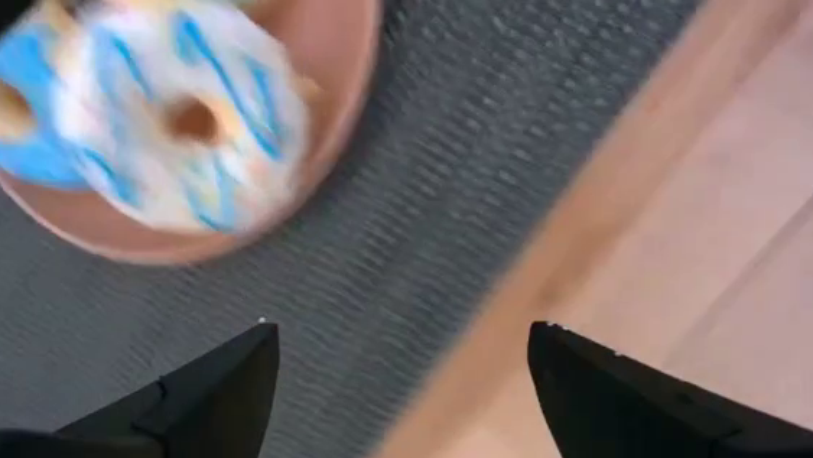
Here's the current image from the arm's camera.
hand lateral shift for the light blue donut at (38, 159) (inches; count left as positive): 5.7
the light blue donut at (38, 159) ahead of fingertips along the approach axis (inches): 3.8
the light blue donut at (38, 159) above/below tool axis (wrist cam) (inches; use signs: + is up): 1.2
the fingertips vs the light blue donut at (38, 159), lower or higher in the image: lower
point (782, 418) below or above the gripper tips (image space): below
